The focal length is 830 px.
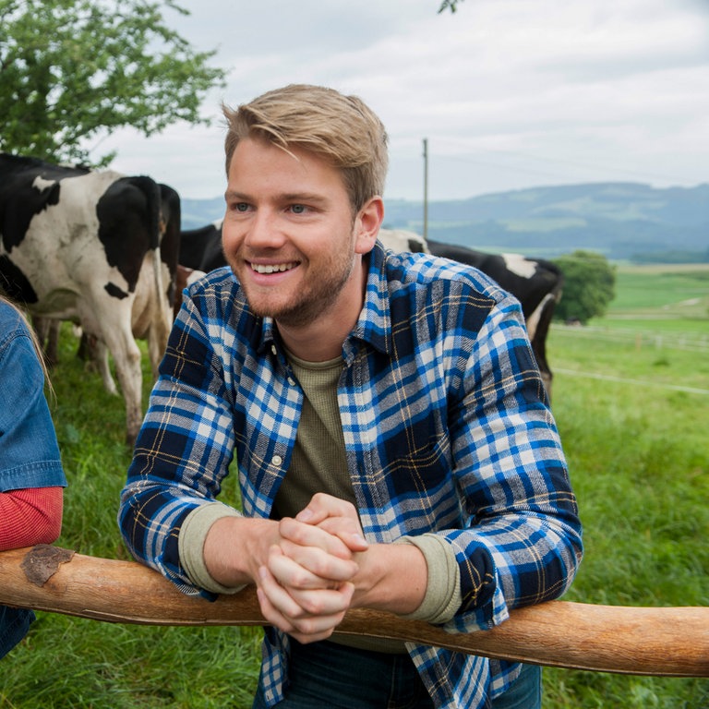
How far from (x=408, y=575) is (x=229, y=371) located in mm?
739

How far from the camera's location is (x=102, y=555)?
3857 millimetres

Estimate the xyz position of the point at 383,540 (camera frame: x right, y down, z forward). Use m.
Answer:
(0.07, 0.43, 1.92)

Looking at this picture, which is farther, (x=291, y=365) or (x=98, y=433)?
(x=98, y=433)

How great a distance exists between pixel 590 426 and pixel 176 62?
6.27 m

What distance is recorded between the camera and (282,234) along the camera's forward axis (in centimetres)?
175

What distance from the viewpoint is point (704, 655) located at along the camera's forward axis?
152cm

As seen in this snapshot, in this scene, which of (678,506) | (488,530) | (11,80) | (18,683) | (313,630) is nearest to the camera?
(313,630)

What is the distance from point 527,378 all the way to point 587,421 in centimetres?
804

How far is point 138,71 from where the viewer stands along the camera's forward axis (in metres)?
9.34

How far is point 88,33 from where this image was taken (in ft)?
29.8

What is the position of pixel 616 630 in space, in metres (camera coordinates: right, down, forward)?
(0.48, 0.51, 1.53)

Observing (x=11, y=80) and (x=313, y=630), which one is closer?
(x=313, y=630)

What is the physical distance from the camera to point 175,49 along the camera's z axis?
385 inches

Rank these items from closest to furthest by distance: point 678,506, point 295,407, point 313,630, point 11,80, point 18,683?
point 313,630
point 295,407
point 18,683
point 678,506
point 11,80

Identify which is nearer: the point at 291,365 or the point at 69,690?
the point at 291,365

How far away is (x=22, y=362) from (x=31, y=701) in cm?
143

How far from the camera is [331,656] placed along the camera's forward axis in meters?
2.01

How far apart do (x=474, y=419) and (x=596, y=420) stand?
27.5 ft

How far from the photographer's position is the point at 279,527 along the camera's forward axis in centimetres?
143

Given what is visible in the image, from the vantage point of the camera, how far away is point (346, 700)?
6.56 ft

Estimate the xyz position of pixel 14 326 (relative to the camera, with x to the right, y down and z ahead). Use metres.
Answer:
(-0.76, -0.06, 1.85)

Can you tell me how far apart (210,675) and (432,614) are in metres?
1.88
